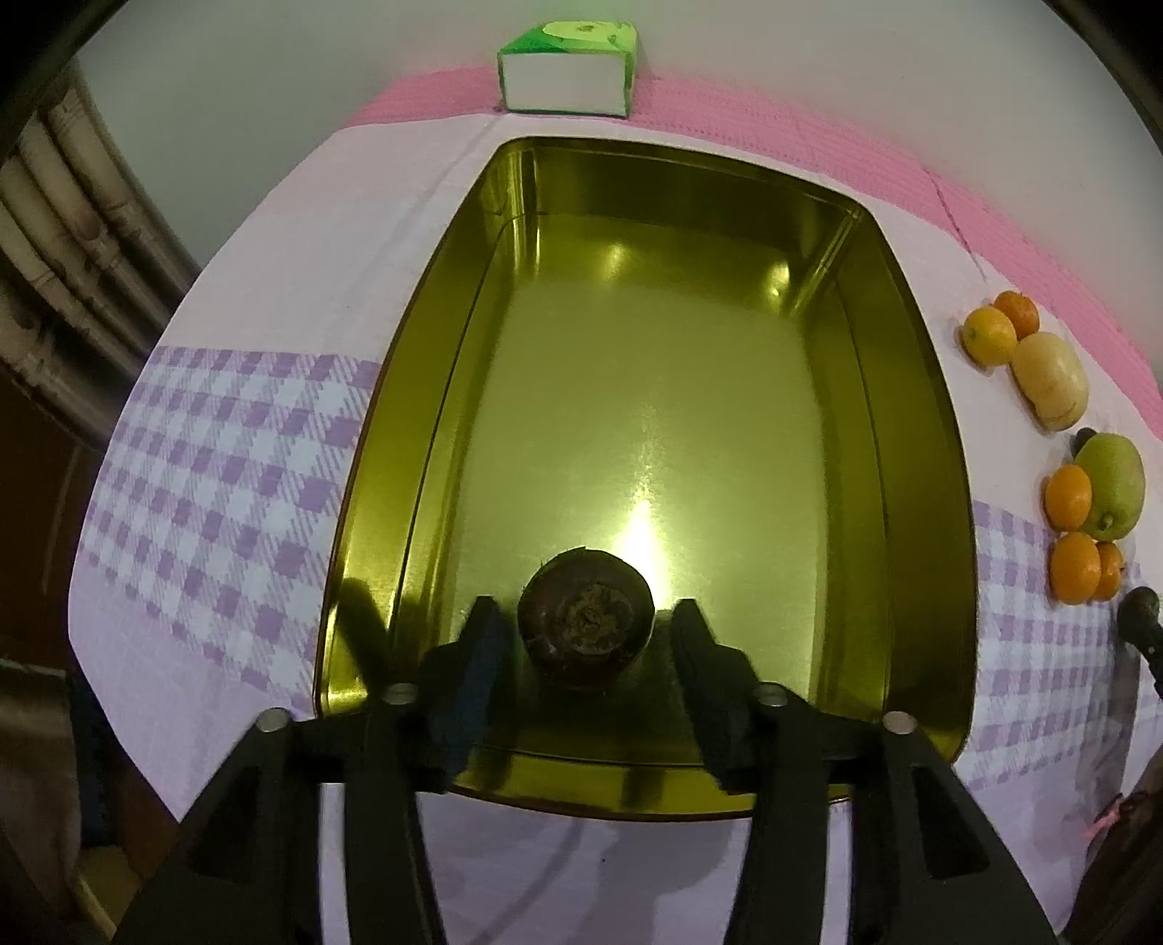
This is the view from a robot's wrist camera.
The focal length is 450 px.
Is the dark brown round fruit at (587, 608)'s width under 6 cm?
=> yes
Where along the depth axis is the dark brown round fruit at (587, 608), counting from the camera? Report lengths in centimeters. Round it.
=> 11
